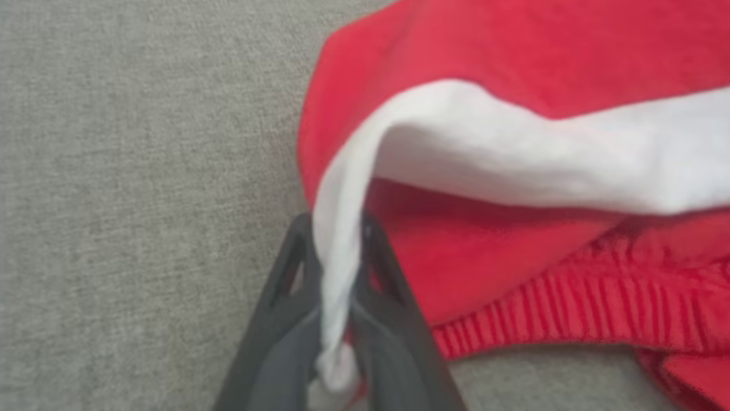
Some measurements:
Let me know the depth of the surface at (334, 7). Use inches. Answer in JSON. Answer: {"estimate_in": 7.9}
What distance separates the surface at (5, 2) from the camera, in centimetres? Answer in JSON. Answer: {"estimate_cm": 17.5}
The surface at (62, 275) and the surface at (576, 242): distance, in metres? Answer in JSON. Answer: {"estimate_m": 0.112}
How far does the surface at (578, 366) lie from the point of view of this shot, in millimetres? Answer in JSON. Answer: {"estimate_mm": 127}
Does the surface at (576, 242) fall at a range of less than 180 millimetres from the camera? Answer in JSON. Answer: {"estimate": true}
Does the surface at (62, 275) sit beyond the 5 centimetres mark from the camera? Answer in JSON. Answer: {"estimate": true}
